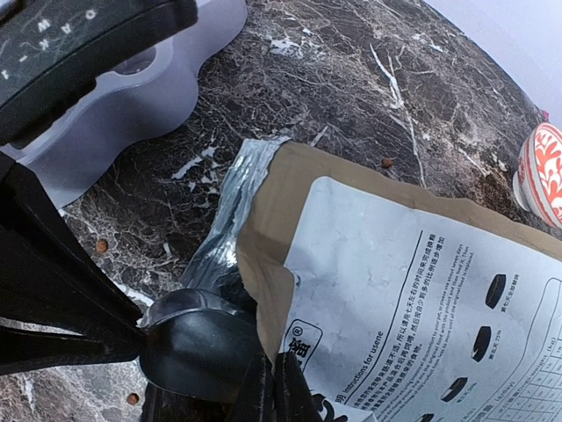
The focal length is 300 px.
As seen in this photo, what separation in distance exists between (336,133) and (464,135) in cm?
14.7

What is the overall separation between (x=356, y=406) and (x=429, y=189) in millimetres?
192

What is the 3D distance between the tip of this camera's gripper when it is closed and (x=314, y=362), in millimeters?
33

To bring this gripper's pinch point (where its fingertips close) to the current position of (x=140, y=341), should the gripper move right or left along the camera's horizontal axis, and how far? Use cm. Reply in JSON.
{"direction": "left", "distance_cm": 5.2}

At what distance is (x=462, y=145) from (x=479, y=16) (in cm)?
23.8

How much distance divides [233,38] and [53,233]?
9.43 inches

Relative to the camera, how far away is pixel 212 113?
0.752 feet

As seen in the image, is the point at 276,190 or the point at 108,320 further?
the point at 276,190

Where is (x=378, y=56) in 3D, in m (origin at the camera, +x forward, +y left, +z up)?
(0.268, -0.107, 0.158)

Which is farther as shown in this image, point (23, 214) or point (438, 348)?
point (438, 348)

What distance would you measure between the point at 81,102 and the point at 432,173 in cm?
28.5

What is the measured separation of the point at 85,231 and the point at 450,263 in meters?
0.24

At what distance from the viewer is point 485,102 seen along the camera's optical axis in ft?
0.92

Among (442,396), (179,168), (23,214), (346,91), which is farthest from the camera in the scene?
(346,91)

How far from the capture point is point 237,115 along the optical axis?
0.23m

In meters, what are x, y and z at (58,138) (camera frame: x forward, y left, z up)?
(0.157, 0.139, 0.047)

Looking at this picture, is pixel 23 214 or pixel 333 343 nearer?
pixel 23 214

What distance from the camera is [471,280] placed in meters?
0.12

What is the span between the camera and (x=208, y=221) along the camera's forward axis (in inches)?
8.23

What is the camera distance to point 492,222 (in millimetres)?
130

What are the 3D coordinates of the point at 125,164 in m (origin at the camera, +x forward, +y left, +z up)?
(0.211, 0.113, 0.036)

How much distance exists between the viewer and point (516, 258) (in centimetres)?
12.1

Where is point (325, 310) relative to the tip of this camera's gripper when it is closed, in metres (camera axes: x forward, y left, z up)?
(0.035, -0.023, 0.008)

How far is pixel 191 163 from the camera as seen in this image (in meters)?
0.22

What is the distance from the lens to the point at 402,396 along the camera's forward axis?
0.371 feet

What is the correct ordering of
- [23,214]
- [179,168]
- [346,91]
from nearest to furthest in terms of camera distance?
1. [23,214]
2. [179,168]
3. [346,91]

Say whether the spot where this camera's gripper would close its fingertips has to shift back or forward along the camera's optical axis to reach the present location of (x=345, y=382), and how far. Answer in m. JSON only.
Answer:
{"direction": "forward", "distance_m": 0.022}
